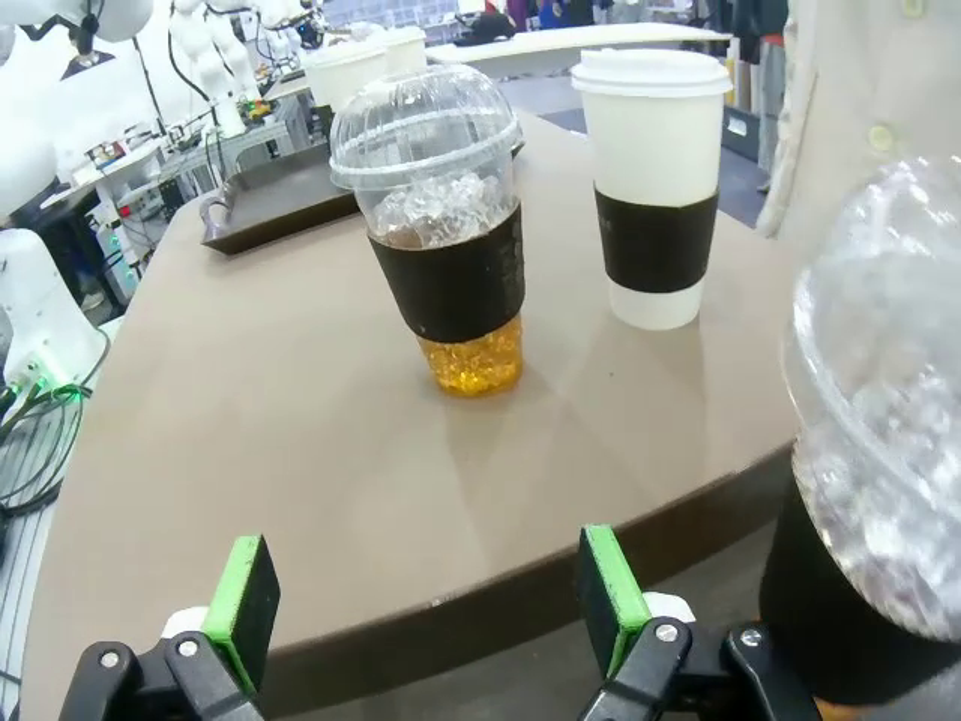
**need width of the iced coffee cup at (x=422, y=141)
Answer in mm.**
About 74 mm.

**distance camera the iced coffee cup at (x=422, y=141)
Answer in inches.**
About 8.3 in.

